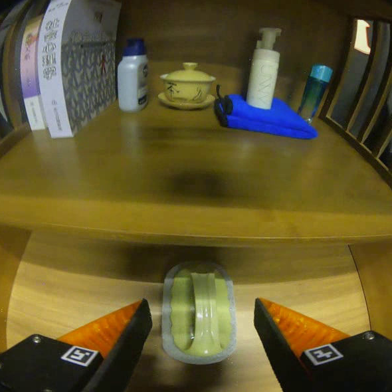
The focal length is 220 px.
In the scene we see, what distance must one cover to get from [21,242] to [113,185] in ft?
0.625

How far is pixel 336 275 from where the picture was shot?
0.237 m

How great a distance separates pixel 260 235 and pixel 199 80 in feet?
0.799

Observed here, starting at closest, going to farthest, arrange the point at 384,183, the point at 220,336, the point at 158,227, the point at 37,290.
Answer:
the point at 158,227
the point at 220,336
the point at 37,290
the point at 384,183

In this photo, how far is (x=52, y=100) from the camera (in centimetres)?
18.2

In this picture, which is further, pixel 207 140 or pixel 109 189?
pixel 207 140

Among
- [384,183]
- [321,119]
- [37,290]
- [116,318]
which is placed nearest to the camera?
[116,318]

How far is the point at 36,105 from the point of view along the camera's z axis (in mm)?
212

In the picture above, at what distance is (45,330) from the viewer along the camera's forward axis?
0.505ft

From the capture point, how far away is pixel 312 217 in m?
0.161

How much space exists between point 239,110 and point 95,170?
0.677 feet

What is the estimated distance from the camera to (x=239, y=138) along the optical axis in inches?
9.82

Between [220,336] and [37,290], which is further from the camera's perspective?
[37,290]

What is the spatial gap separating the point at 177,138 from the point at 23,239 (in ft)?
0.834

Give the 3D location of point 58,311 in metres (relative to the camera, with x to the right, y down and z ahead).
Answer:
(-0.160, 0.145, 0.176)

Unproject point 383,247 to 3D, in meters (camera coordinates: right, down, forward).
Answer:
(0.247, 0.069, 0.199)

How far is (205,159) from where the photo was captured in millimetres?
207

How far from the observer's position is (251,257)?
253 mm

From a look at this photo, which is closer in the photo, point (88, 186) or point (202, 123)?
point (88, 186)

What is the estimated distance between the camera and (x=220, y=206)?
16.1 centimetres

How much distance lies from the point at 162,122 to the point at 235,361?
0.330 meters

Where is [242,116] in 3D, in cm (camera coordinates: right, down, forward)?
(5.9, -12.1, 26.2)

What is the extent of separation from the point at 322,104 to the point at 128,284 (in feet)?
1.673
